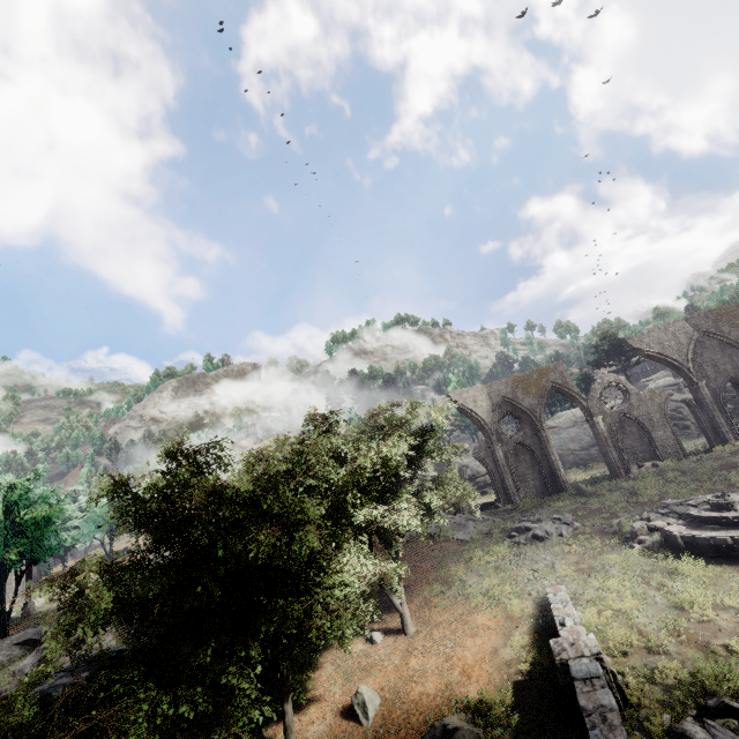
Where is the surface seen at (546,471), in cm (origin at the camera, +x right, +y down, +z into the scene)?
(1395, 804, 2908)

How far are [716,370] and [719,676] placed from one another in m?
26.3

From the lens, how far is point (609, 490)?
25469mm

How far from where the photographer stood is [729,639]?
11.2 m

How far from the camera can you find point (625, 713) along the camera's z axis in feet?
32.1

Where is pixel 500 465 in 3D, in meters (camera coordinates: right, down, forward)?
(10.41, 7.66, 29.36)

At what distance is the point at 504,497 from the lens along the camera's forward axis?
28938 mm

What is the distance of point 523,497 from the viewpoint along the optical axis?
27.7 m

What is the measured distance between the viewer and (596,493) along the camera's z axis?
25578mm

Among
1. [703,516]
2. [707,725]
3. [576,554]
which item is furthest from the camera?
[576,554]

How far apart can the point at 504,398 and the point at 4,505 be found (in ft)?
128

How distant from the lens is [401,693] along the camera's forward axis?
12688mm

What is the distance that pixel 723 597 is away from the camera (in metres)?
12.9

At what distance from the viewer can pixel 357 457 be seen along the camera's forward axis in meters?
14.7

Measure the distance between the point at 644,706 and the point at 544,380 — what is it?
75.9 feet

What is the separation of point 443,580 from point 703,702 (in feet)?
37.3

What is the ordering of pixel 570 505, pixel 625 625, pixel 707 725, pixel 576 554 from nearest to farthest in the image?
pixel 707 725
pixel 625 625
pixel 576 554
pixel 570 505

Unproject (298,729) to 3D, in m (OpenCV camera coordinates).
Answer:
(-2.38, 12.04, 12.37)

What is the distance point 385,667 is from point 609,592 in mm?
9396

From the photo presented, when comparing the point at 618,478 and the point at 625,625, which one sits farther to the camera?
the point at 618,478

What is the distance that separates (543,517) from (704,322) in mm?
20927

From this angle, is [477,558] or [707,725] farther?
[477,558]

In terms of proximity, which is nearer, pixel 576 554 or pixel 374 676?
pixel 374 676
